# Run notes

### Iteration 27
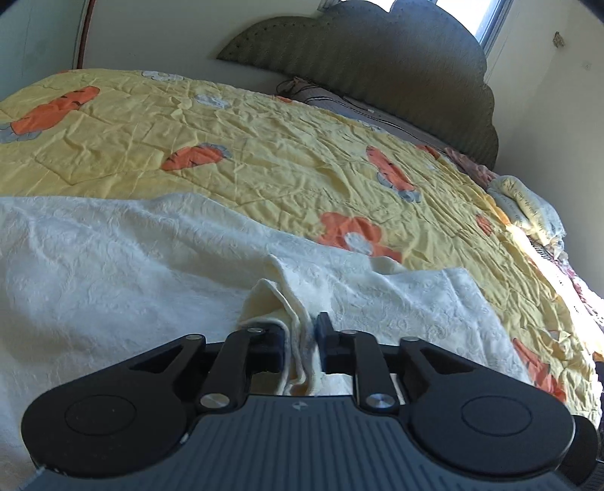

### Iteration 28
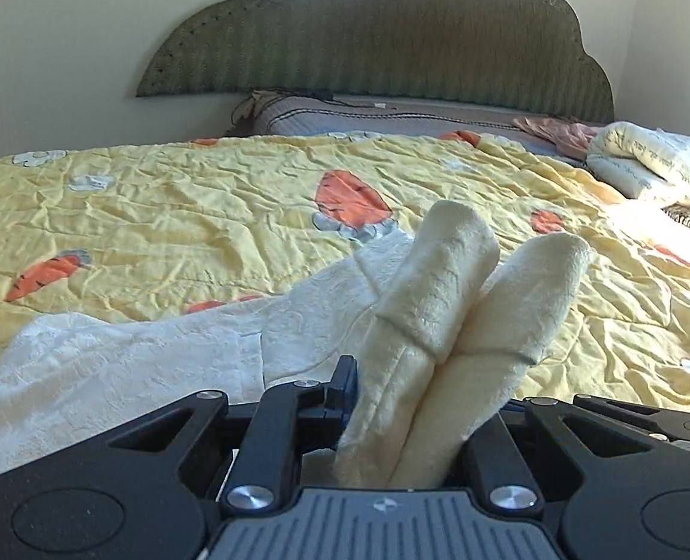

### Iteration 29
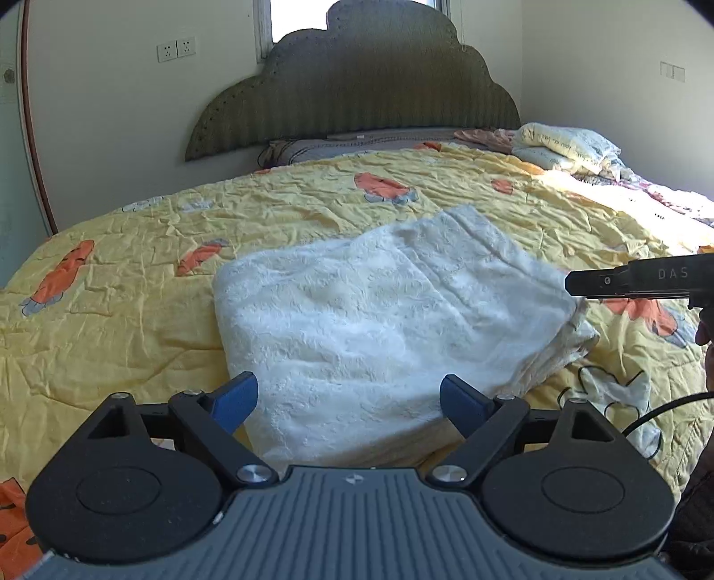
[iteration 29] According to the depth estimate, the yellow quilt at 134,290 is 33.2 centimetres from the camera.
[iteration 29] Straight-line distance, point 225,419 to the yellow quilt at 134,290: 31.6 centimetres.
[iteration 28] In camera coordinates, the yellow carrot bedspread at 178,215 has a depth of 45.2 centimetres.
